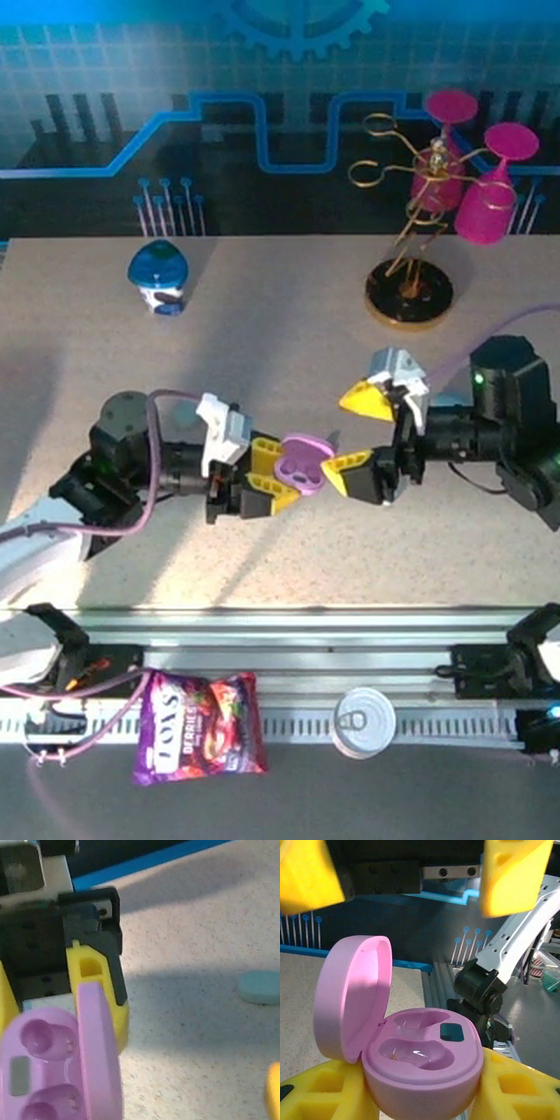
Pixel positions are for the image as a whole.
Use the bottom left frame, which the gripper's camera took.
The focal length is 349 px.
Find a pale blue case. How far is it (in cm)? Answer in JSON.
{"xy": [265, 988], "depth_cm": 42.7}
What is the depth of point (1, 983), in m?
0.169
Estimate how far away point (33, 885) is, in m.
0.160
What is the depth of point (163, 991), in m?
0.490
